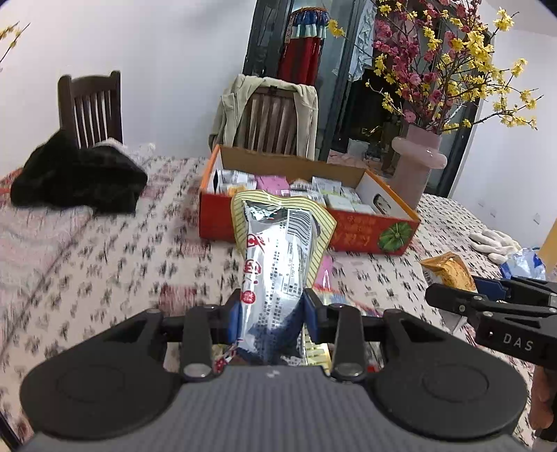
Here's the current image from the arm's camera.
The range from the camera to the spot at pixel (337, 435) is 3.8 cm.
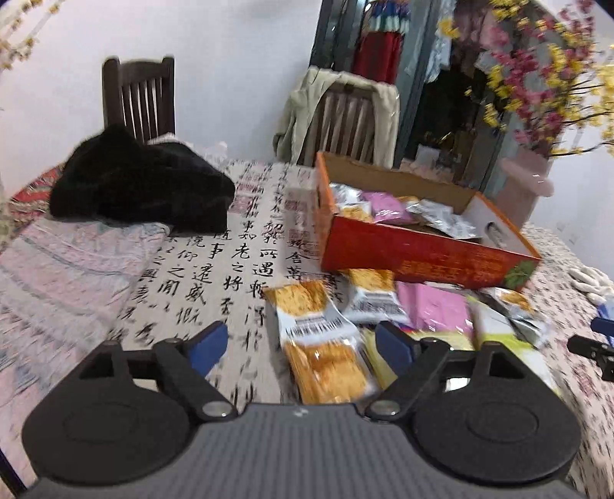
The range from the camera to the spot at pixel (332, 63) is 150.8 cm.
